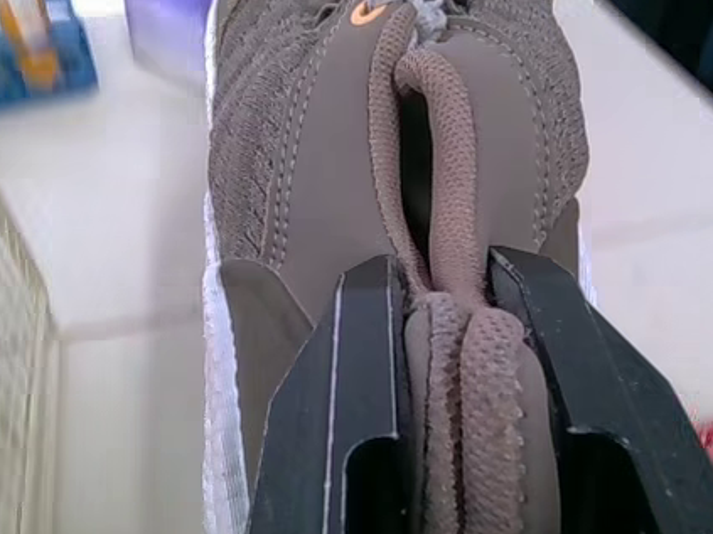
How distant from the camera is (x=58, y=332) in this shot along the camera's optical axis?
0.315 metres

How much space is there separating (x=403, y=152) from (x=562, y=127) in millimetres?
32

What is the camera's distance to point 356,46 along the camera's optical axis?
112 mm

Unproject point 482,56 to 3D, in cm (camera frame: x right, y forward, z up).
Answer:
(2.2, 11.1, 3.6)

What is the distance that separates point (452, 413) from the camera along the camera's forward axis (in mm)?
68

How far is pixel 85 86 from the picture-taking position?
18.90 inches

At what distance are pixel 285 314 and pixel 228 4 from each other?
3.86 inches

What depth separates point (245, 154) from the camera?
12.3 centimetres

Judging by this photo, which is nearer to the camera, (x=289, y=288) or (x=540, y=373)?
(x=540, y=373)

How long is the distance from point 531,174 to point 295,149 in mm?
40

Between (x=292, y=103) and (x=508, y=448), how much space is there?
0.243ft

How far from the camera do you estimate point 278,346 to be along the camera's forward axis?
4.34 inches

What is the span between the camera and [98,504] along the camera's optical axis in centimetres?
26.2

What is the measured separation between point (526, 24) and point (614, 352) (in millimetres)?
90

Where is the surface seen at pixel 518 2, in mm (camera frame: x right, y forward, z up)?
(36, 144, 59)

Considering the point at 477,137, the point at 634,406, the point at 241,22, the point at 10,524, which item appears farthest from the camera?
the point at 10,524

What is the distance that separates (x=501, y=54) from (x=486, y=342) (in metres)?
0.064

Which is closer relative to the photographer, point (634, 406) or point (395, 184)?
point (634, 406)

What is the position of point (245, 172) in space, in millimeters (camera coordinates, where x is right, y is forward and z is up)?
(-20, 122, 18)

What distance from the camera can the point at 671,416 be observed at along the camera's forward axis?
62 millimetres

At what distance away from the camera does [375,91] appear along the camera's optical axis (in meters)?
0.108

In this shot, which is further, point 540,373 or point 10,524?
point 10,524

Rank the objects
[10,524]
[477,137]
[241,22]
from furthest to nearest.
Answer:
[10,524] → [241,22] → [477,137]
